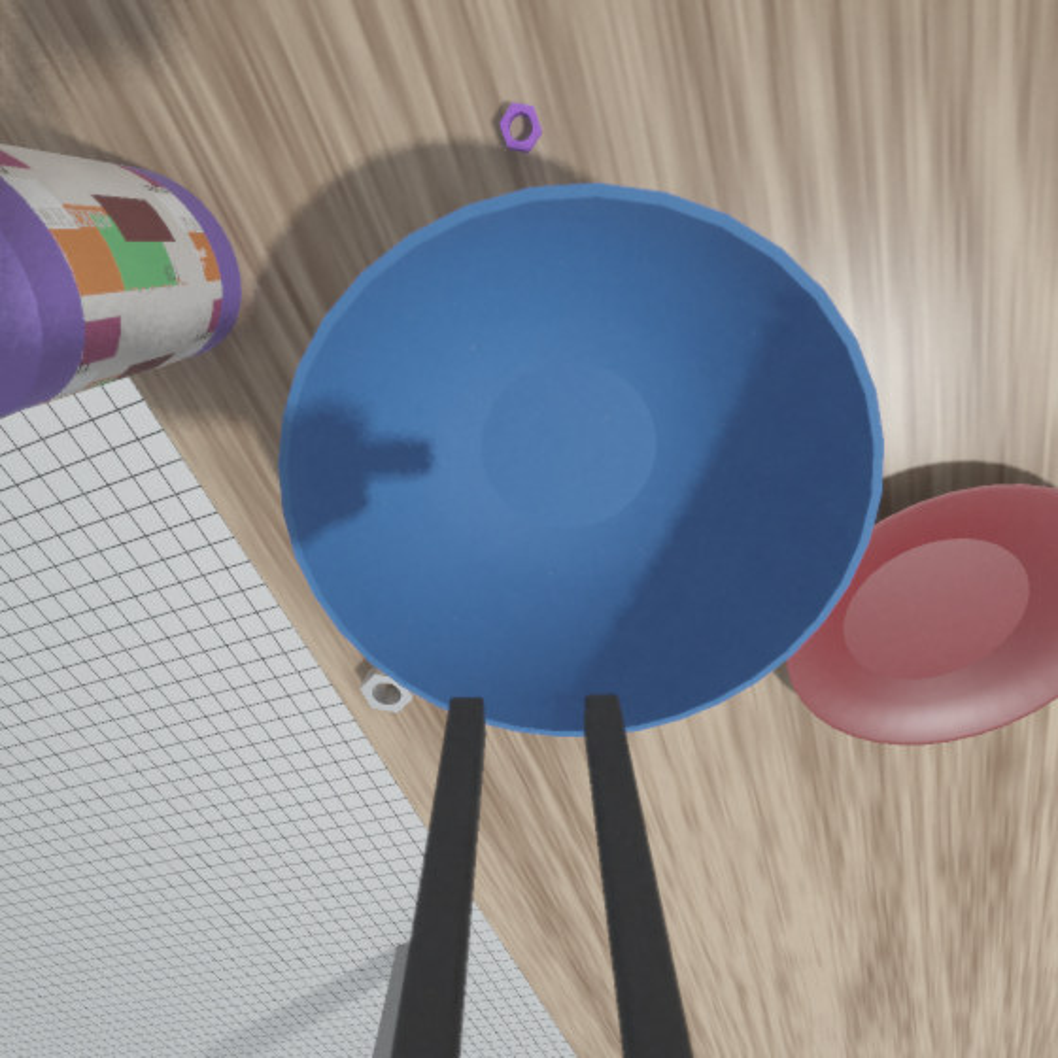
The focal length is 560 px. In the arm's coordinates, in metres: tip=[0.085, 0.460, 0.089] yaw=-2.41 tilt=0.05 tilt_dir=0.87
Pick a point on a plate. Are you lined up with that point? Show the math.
Plate: pixel (941, 622)
Spot straight below the gripper: (544, 498)
Error right in the picture ≈ 0.203 m
Error up in the picture ≈ -0.071 m
Picture right, in the arm's axes = (cos(yaw), sin(yaw)) = (cos(-2.41), sin(-2.41)) = (-0.744, -0.668)
Picture up, in the arm's axes = (-sin(yaw), cos(yaw)) = (0.668, -0.744)
Move = error right * picture right + error up * picture up = 0.203 * (-0.744, -0.668) + (-0.071) * (0.668, -0.744) = (-0.198, -0.083) m
Goal = tip + move = (0.085, 0.460) + (-0.198, -0.083) = (-0.113, 0.377) m
Distance to move = sqrt((-0.198)^2 + (-0.083)^2) = 0.215 m
Lined up (within 0.02 m)? 0.215 >= 0.02, so no
